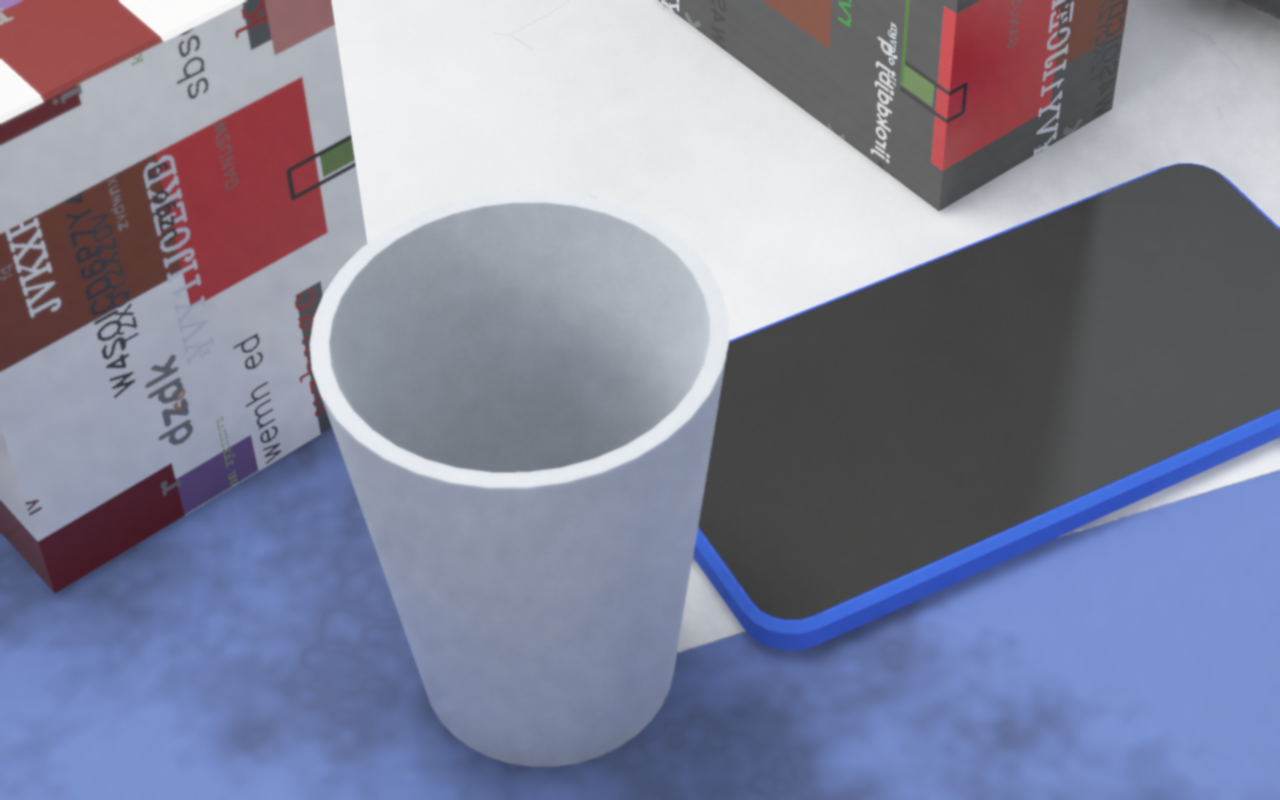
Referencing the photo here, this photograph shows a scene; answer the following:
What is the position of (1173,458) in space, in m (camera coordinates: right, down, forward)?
(0.105, 0.012, 0.474)

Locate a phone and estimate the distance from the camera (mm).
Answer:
(989,402), 485 mm

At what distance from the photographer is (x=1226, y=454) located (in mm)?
480

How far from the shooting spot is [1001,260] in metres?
0.513

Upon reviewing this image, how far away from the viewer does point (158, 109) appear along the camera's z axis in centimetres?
41.4

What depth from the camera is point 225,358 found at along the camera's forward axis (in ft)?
1.514

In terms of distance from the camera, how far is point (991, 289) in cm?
50.7

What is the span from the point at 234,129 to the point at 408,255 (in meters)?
0.046

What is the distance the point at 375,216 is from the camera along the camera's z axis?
1.771 ft

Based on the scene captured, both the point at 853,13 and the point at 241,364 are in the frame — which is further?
the point at 853,13

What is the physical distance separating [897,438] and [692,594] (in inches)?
2.09

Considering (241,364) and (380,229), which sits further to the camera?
(380,229)

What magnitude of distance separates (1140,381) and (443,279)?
0.507 ft

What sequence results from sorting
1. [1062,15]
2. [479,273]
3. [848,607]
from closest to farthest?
[479,273] → [848,607] → [1062,15]

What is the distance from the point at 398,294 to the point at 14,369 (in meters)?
0.073

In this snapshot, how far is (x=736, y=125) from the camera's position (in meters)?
0.558

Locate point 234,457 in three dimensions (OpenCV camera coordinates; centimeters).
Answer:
(-8.1, 1.1, 48.0)

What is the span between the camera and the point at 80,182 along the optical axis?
0.412 metres
